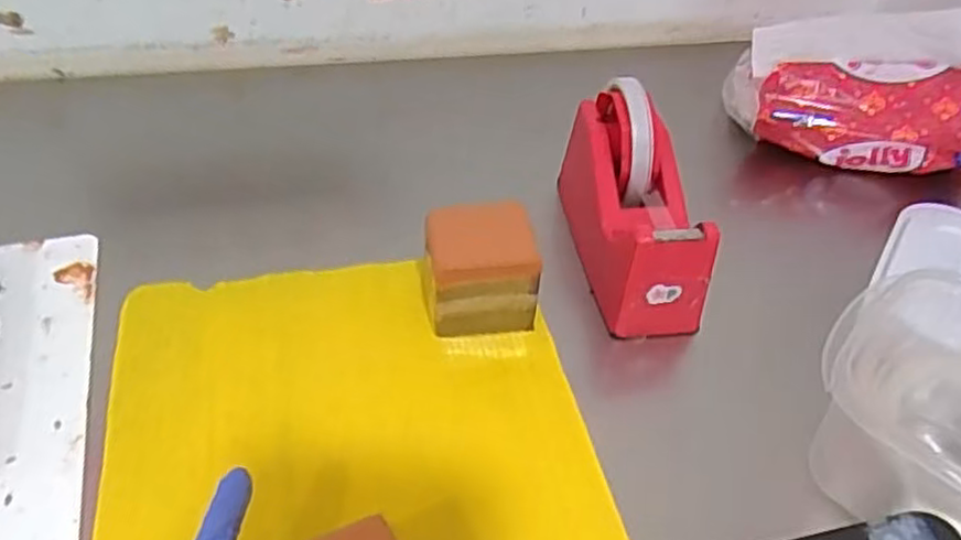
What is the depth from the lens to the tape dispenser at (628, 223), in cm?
49.5
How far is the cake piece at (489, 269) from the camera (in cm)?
46.7
